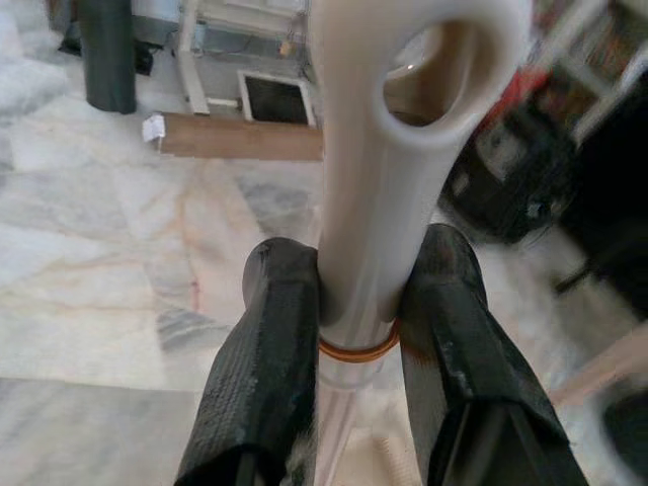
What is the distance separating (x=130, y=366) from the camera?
2.556 ft

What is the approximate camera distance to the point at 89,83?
1.088 meters

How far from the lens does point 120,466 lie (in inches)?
26.14

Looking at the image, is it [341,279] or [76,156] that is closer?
[341,279]

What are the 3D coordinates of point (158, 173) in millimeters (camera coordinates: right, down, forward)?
(-440, -179, 1072)

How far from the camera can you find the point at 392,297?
0.096 metres

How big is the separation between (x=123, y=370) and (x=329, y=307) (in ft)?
2.667

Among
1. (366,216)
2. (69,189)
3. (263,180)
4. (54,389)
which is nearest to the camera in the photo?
(366,216)

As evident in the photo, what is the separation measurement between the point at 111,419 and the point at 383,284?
786mm

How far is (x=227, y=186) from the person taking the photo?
3.716 feet

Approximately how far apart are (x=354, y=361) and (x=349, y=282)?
2.6 cm

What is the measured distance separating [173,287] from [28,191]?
1.283 ft

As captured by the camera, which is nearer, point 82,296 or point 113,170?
point 82,296

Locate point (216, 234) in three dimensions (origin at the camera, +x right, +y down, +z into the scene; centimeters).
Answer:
(-27.5, -2.0, 101.9)

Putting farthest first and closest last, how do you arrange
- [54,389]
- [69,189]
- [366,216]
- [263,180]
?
1. [263,180]
2. [69,189]
3. [54,389]
4. [366,216]

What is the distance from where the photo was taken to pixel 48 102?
108.6cm

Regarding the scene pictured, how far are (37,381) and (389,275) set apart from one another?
83.6 centimetres

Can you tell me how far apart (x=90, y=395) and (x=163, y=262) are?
0.307m

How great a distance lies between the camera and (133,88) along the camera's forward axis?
3.760ft

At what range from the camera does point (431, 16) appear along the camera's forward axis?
0.308 ft

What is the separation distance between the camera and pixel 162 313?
0.860m

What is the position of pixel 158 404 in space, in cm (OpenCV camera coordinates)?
(-31.0, 29.7, 75.2)

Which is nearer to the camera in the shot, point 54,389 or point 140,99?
point 54,389
